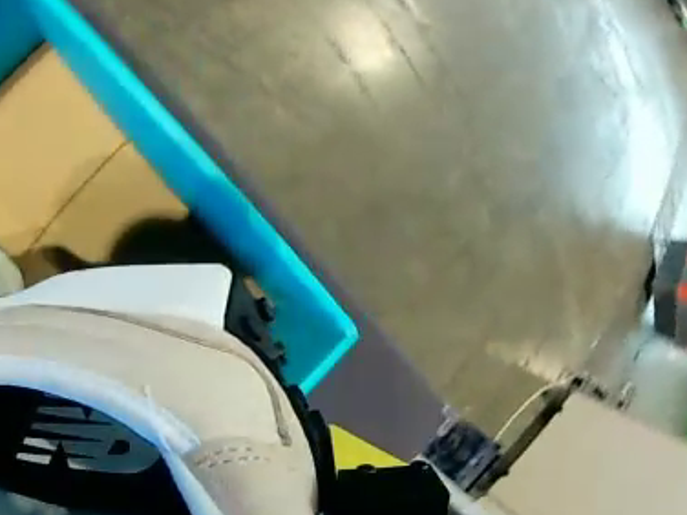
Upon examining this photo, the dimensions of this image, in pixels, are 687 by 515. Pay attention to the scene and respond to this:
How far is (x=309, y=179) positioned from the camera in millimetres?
1204

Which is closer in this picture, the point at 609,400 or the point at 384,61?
the point at 384,61

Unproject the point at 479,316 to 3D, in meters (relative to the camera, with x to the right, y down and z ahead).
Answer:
(0.607, 0.252, 1.618)

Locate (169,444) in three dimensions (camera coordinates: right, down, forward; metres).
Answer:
(-0.035, 0.038, 0.065)

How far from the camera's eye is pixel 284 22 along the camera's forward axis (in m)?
1.101

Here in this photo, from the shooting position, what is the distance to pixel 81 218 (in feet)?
0.914

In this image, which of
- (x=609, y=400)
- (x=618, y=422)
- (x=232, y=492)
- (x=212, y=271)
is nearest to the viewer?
(x=232, y=492)

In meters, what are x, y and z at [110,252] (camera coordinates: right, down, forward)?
(-0.203, -0.007, 0.294)

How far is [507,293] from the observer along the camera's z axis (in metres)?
1.685

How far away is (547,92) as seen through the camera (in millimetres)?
1720

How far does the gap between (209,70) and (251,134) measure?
24.7 centimetres

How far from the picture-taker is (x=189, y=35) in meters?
0.976

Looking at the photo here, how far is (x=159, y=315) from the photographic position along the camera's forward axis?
10.3cm

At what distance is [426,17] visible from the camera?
52.93 inches

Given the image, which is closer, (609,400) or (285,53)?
(285,53)

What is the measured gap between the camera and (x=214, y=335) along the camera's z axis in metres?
0.104

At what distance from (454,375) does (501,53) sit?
4.954 feet

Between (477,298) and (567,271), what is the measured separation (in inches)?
30.46

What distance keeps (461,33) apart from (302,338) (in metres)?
1.653

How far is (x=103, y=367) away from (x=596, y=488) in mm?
2123

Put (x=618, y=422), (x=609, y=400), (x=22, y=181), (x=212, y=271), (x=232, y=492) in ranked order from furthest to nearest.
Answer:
1. (x=609, y=400)
2. (x=618, y=422)
3. (x=22, y=181)
4. (x=212, y=271)
5. (x=232, y=492)

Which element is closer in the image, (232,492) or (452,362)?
(232,492)

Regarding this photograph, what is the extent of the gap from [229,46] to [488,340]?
158.5 centimetres
